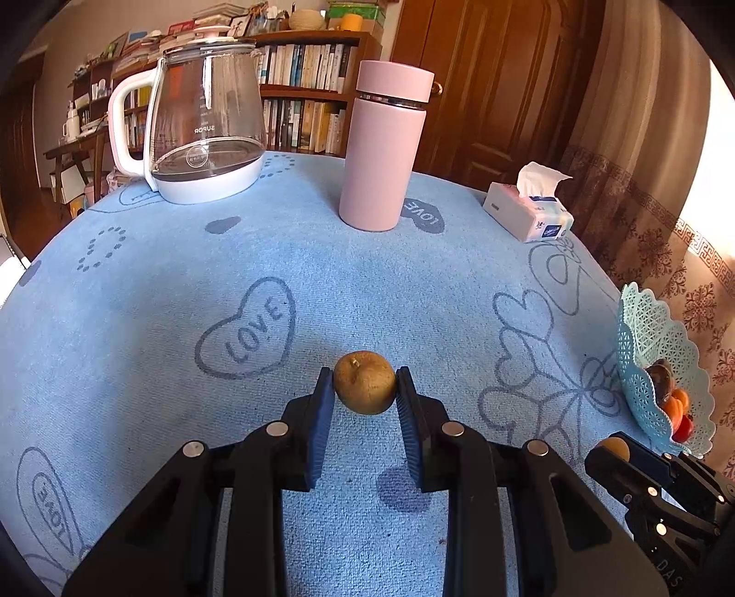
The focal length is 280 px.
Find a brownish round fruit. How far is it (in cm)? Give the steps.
Pixel: (363, 376)
Edge pixels: (363, 350), (367, 414)
Size in the image = sqrt((367 - 363)**2 + (414 - 350)**2) = 64 px
Physical size ~ 2.7 cm
Depth = focal length * physical size / size in the image = 280 * 2.7 / 64 = 11.8 cm
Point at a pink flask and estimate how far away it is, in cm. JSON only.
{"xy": [389, 113], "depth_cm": 18.8}
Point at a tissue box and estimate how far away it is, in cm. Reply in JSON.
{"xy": [529, 218], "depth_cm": 30.3}
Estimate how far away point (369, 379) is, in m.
0.108
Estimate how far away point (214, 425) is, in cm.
11.7
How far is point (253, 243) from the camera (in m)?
0.218
